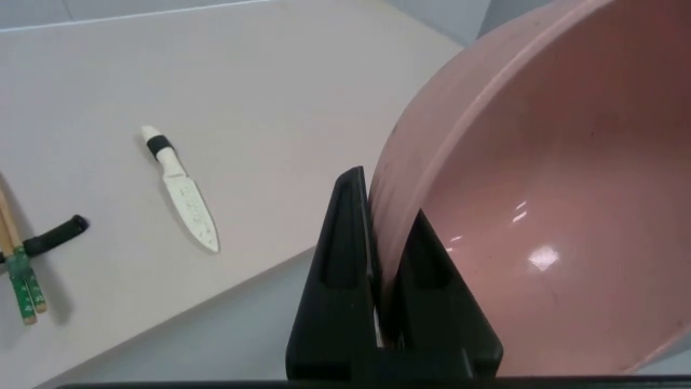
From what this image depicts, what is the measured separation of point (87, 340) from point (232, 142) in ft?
0.75

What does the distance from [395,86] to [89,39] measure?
1.424 feet

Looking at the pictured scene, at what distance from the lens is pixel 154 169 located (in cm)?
34.8

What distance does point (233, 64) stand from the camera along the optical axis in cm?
49.7

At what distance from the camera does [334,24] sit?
643 mm

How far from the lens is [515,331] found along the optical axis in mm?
146

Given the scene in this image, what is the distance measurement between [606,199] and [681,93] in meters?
0.05

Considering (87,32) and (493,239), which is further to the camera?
(87,32)

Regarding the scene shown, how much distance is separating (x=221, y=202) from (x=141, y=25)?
1.230 feet

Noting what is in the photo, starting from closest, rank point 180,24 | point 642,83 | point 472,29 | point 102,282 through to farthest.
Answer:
point 642,83 < point 102,282 < point 180,24 < point 472,29

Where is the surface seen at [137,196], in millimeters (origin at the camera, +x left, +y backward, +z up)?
(191, -324, 2)

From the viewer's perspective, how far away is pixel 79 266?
0.27 m

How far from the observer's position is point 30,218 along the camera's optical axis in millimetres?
291

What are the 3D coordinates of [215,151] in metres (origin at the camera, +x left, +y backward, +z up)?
(0.138, -0.378, 0.050)

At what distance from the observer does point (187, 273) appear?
0.935 ft

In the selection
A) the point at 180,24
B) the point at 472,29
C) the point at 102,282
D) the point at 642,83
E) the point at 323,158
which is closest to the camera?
the point at 642,83

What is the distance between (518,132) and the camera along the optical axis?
0.13m

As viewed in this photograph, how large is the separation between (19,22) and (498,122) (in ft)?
2.13

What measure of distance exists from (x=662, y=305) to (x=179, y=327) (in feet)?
0.93

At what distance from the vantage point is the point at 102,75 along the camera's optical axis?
431mm

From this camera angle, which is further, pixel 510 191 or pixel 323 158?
pixel 323 158

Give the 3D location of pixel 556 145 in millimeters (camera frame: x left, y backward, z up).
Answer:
(-87, -142, 22)

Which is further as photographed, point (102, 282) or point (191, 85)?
point (191, 85)
